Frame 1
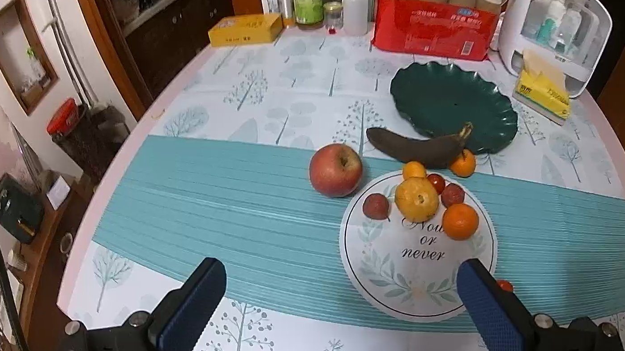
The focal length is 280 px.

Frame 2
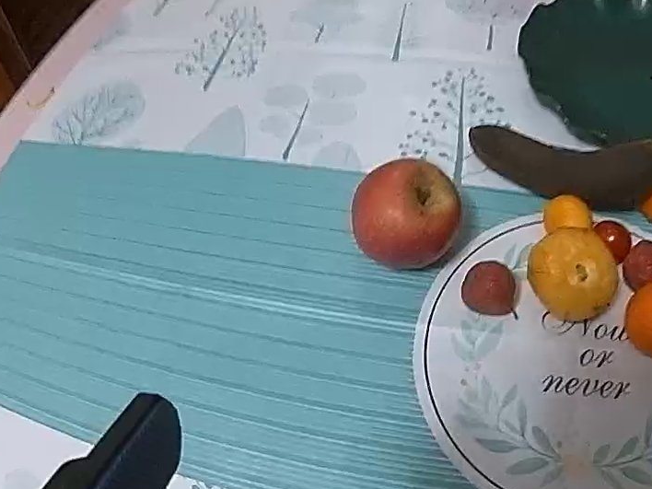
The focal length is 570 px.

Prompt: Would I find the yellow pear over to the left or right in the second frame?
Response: Right.

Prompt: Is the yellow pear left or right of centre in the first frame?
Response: Right.

